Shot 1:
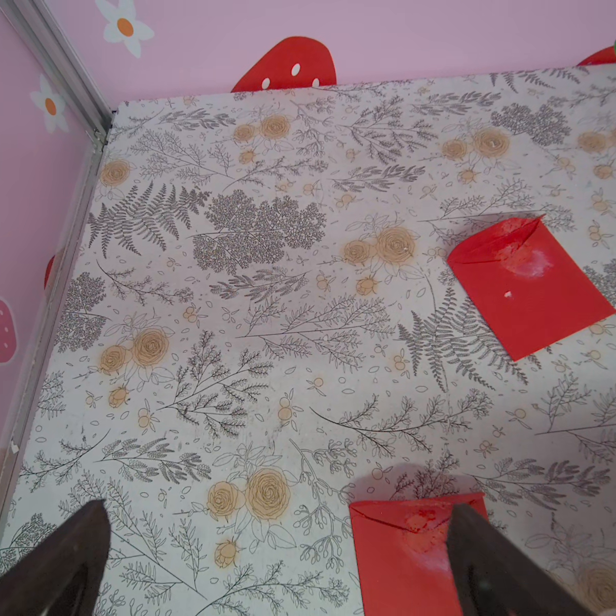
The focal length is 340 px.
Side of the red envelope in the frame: right.
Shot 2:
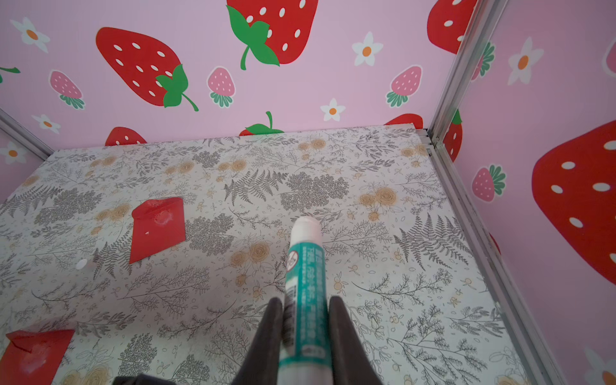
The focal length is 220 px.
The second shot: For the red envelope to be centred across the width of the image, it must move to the right.
